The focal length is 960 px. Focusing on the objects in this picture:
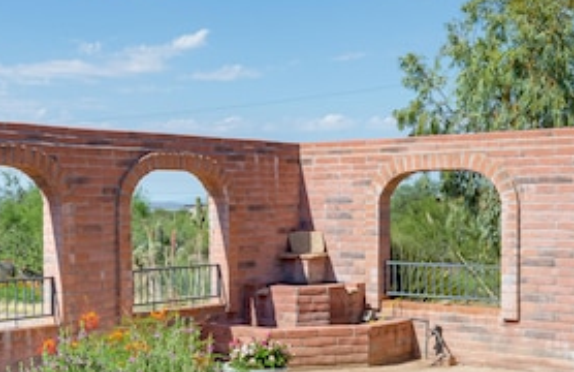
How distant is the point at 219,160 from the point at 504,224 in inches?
151

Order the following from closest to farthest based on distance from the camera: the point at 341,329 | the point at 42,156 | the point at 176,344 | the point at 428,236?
the point at 176,344 → the point at 42,156 → the point at 341,329 → the point at 428,236

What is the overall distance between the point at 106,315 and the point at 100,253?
0.76 m

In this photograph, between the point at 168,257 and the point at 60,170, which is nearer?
the point at 60,170

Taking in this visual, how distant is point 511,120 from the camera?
68.6 ft

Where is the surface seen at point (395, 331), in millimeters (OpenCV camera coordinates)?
(1464, 1984, 13102)

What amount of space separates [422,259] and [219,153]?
199 inches

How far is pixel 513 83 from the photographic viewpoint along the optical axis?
20.9 metres

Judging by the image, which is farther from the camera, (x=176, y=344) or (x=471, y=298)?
(x=471, y=298)

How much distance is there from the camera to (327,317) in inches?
506

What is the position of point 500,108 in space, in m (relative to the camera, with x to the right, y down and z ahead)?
(4.54, -1.64, 21.10)

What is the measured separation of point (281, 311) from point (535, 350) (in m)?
3.28

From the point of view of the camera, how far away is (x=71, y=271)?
10929 mm

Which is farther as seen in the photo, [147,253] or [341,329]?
[147,253]

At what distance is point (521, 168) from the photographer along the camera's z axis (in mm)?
12561

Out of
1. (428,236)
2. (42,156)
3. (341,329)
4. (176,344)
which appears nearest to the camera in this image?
(176,344)

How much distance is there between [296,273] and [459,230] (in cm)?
709

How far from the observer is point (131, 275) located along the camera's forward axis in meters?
11.7

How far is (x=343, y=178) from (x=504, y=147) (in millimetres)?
2418

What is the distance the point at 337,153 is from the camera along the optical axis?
46.3ft

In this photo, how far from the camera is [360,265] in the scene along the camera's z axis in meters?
13.8

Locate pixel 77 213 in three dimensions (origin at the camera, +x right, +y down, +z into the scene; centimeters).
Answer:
(-245, 32, 1102)

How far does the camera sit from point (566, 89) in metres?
20.8
